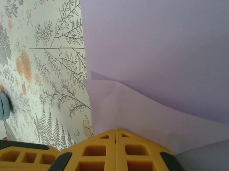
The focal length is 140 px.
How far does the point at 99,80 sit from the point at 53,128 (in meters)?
0.124

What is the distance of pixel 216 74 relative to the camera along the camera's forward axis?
0.050m

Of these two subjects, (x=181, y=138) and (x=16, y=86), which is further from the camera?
(x=16, y=86)

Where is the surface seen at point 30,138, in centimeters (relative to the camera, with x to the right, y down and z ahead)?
(-17.1, 11.0, 28.6)

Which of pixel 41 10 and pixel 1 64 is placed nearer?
pixel 41 10

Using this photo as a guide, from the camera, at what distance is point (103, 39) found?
8.6cm

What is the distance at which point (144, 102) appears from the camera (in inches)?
2.93

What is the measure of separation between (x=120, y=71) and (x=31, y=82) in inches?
6.90

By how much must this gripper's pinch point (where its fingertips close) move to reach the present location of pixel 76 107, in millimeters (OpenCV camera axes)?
(-35, -14, 33)

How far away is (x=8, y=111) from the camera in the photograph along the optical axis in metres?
0.354

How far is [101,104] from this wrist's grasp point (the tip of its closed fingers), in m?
0.023

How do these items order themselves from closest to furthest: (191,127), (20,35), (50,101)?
(191,127), (50,101), (20,35)

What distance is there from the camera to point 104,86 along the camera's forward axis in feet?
0.304

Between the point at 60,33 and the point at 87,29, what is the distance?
1.51 inches

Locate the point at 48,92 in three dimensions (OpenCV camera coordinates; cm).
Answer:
(-7.9, 0.9, 16.7)

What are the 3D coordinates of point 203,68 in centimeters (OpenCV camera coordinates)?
(3.3, -0.6, 5.2)

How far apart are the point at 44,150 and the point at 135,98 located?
82mm

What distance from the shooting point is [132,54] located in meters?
0.073

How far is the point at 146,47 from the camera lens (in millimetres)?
67

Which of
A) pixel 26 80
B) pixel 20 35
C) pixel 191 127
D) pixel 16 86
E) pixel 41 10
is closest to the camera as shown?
pixel 191 127

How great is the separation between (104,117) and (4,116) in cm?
36.8

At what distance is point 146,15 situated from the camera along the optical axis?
0.064 m

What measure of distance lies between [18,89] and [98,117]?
0.241m

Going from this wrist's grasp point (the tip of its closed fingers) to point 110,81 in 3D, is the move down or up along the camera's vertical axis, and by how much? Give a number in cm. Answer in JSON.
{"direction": "up", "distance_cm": 3.7}

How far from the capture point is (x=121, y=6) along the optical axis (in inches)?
2.85

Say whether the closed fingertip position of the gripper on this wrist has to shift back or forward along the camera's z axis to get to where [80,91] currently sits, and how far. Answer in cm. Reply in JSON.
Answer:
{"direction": "forward", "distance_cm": 2.3}

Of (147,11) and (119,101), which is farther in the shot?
(119,101)
